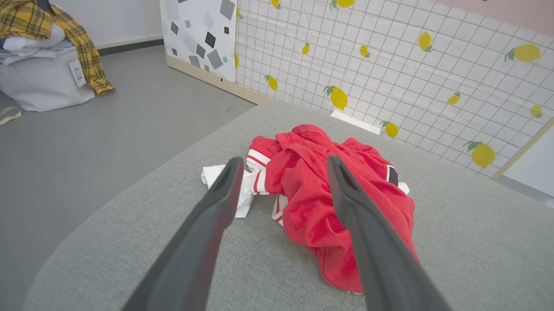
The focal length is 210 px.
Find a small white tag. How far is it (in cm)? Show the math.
Position in the image: (75, 68)
Opposite edges: (73, 60), (81, 85)
Size in pixels = √((81 - 73)² + (85 - 60)²) = 26 px
Physical size ≈ 11.2 cm
Distance from the camera = focal length · physical size / size in pixels = 210 · 11.2 / 26 = 90.5 cm
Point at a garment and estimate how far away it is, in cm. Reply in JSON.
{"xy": [289, 157], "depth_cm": 22.5}
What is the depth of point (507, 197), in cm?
34.1
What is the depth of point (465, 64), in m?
0.676
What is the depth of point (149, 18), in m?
1.552
